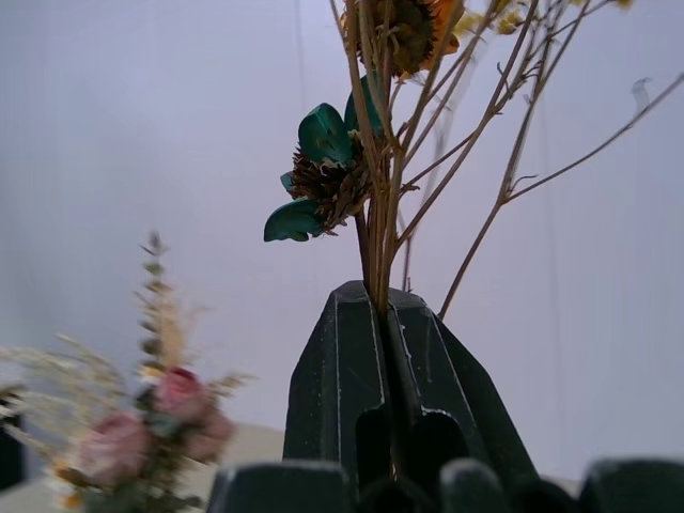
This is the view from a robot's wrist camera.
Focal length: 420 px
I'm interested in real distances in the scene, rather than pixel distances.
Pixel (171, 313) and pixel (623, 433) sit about 588 millimeters from each other.
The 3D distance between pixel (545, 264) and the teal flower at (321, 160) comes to 561 millimeters.
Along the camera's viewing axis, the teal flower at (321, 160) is 96 millimeters out.
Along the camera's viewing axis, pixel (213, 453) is 311 millimeters out.
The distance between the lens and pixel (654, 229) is 515 millimeters.
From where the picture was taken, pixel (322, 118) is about 97 millimeters away.
